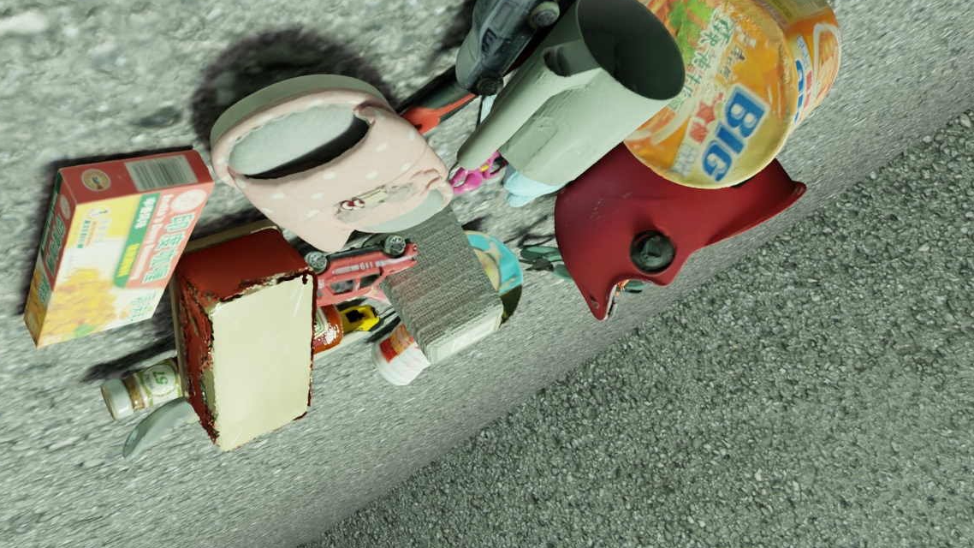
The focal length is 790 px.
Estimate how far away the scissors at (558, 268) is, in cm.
94.1
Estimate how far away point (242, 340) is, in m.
0.536
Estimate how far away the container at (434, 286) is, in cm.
72.3
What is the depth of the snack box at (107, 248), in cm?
46.4
